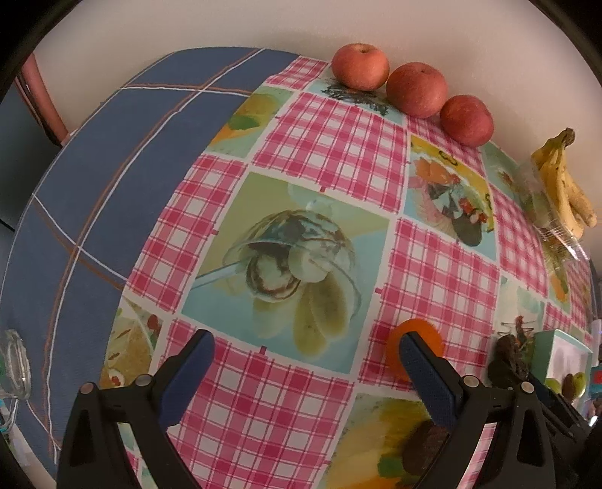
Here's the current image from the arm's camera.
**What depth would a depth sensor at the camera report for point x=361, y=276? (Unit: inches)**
About 6.0 inches.

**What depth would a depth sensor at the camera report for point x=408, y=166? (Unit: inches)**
About 7.3 inches.

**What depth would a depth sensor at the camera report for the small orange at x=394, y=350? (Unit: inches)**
About 4.8 inches.

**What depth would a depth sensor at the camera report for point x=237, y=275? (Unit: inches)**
About 5.6 inches.

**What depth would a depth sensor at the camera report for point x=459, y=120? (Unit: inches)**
About 7.5 inches.

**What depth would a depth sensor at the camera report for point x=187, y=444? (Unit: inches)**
About 4.1 inches.

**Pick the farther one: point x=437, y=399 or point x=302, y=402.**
Point x=302, y=402.

